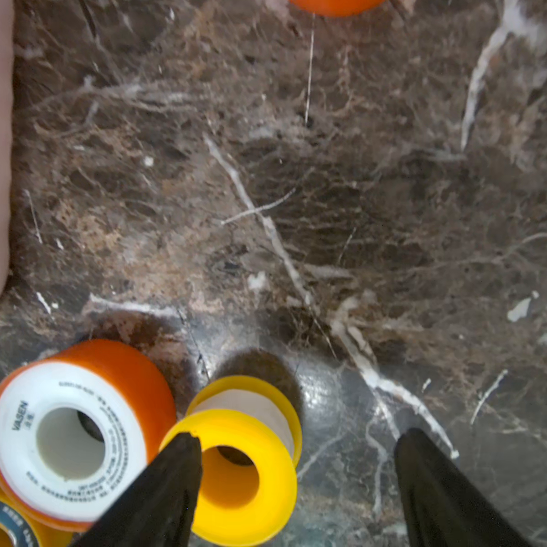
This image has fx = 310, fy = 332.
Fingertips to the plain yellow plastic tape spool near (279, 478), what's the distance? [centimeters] approx. 3.6 centimeters
